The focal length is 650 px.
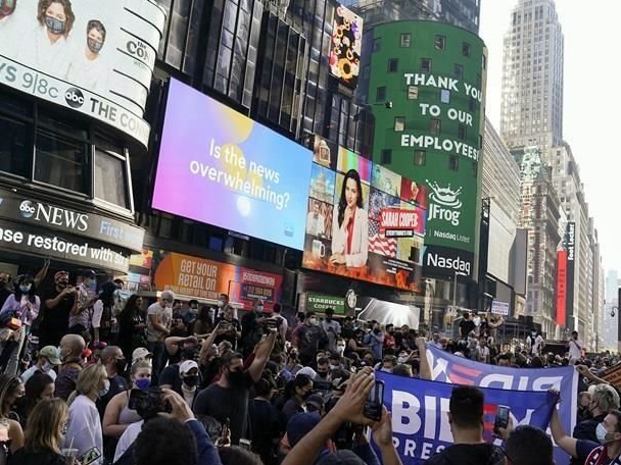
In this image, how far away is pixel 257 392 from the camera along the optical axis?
26.6 ft

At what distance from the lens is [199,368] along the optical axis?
8.66m

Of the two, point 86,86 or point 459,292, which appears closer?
point 86,86

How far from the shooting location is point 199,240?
36.8 m

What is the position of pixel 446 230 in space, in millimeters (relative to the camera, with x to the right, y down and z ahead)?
(15142, -161, 70983)

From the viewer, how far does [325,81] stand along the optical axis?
56.5 metres

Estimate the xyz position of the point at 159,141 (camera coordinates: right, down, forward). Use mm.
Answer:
(-6723, -4131, 29942)

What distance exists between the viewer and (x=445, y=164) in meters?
72.7

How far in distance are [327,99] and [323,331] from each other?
4148 centimetres

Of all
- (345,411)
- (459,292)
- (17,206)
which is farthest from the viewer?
(459,292)

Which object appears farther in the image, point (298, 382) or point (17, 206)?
point (17, 206)

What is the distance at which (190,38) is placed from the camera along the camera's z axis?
3471cm

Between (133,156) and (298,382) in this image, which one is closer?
(298,382)

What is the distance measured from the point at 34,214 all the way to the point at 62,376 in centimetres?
1477

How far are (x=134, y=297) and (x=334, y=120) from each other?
46071mm

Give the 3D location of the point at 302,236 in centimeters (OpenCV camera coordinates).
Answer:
(-42, 21, 3988)

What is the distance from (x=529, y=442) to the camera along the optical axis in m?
3.54

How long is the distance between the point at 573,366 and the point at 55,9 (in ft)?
69.4

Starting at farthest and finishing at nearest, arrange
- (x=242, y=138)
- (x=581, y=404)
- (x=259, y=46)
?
(x=259, y=46) → (x=242, y=138) → (x=581, y=404)

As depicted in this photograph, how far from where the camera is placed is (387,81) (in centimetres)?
7650

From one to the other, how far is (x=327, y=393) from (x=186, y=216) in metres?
23.2

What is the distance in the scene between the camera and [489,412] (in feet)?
23.0

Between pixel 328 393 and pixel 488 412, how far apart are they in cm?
220
